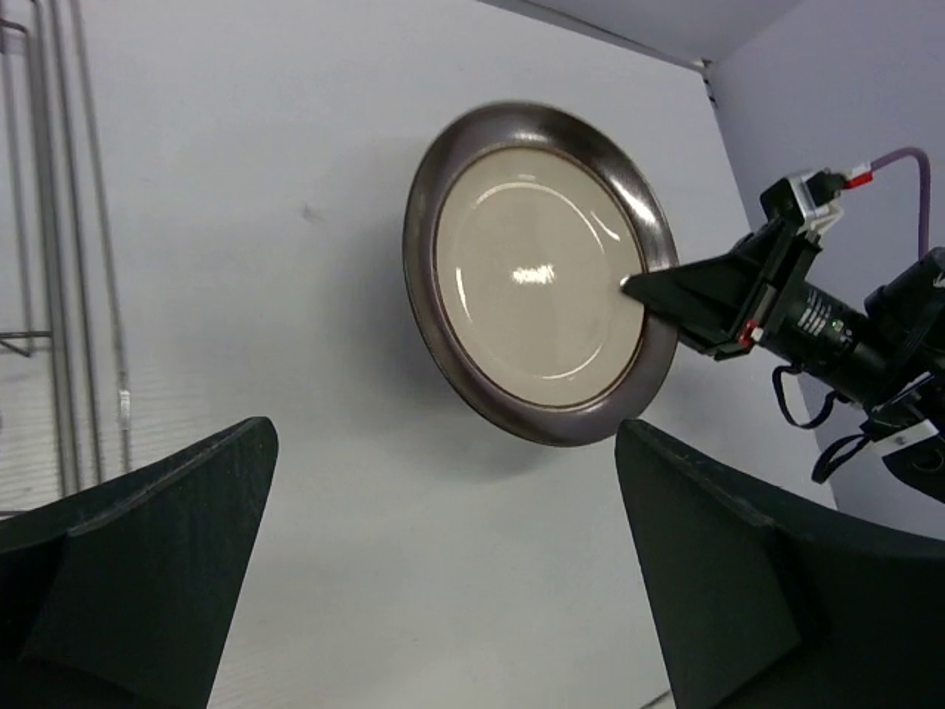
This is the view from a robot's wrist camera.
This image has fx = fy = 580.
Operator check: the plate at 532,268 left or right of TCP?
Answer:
right
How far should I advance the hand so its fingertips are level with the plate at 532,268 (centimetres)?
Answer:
20.2
